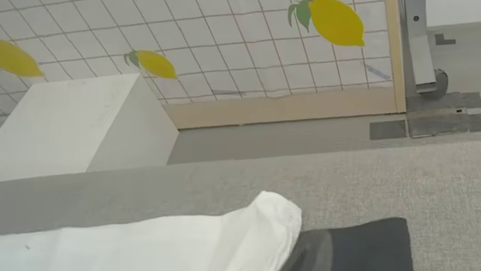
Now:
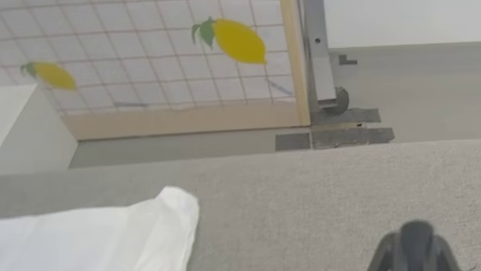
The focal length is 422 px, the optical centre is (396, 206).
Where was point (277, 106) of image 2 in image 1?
[373, 91]
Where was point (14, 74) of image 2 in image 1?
[119, 62]
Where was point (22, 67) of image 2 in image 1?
[126, 55]
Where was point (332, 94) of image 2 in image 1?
[431, 77]
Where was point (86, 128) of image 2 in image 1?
[186, 116]
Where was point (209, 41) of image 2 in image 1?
[305, 22]
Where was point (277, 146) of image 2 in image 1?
[372, 134]
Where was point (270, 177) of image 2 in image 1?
[387, 180]
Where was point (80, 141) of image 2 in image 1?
[181, 129]
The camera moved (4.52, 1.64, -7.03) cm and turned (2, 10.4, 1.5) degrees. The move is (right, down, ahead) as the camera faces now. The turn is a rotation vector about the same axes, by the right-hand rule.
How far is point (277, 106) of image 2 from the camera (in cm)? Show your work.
Same point in image 1: (373, 91)
Lens distortion: small
Without the rotation = (373, 91) rotated by (-2, -10.4, -1.5) degrees = (292, 105)
Shift in x = 292 − 277 = 15 px
Pixels from centre = 292 − 396 = -104 px
Depth = (focal length × move right − pixels from centre × move ahead) / shift = (422 × 4.52 − (-104) × (-7.03)) / 15 = (1907.44 − 731.12) / 15 = 1176.32 / 15 = 78.4 cm
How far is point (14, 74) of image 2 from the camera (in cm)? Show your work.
Same point in image 1: (119, 62)
Lens distortion: too large to triangulate
Depth ≈ 67.7 cm
